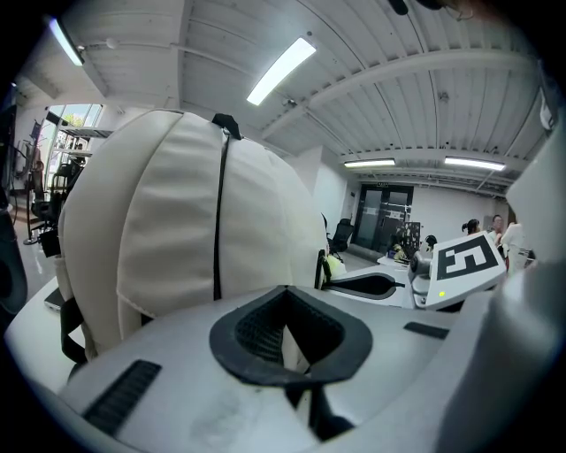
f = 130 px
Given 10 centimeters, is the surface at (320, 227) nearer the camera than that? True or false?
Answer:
False
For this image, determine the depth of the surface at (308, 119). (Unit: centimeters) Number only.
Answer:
222
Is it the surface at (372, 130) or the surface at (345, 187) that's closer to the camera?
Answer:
surface at (372, 130)
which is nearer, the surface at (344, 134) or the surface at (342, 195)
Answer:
surface at (344, 134)
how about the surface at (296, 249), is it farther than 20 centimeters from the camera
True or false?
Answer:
False
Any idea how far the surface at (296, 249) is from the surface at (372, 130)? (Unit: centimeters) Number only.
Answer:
309
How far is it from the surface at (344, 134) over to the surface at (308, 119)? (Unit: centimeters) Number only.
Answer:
87
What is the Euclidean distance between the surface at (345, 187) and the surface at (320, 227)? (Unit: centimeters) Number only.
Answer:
425
